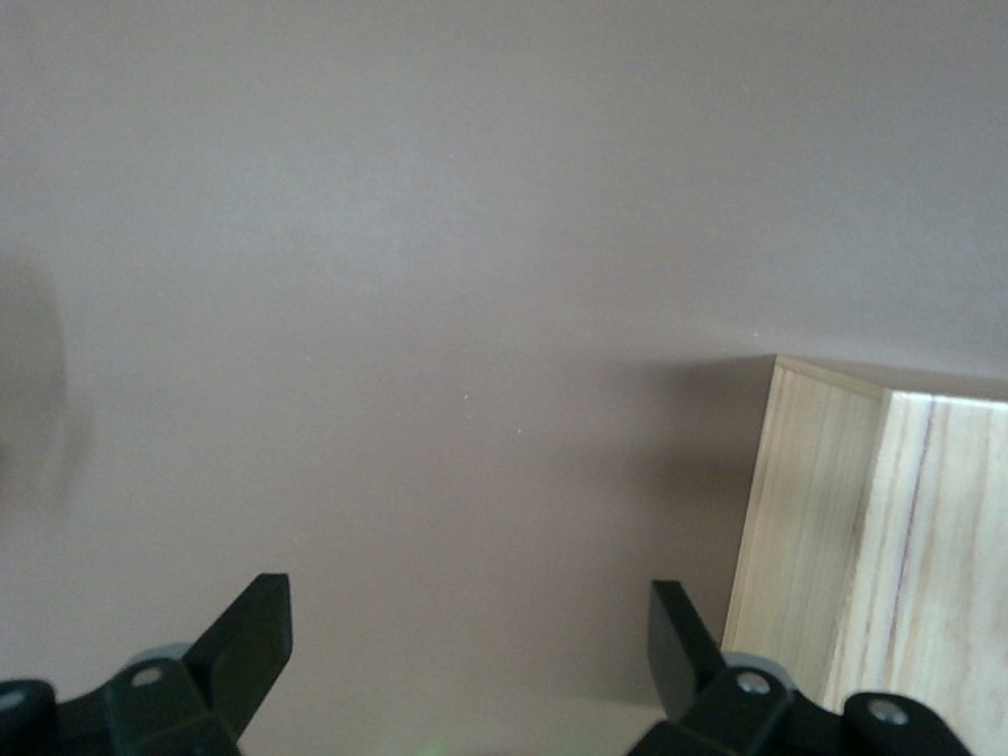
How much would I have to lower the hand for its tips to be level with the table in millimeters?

Approx. 480 millimeters.

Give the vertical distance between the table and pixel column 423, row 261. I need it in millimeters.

Approx. 0 millimeters.

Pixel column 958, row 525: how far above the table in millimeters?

Approx. 216 millimeters.

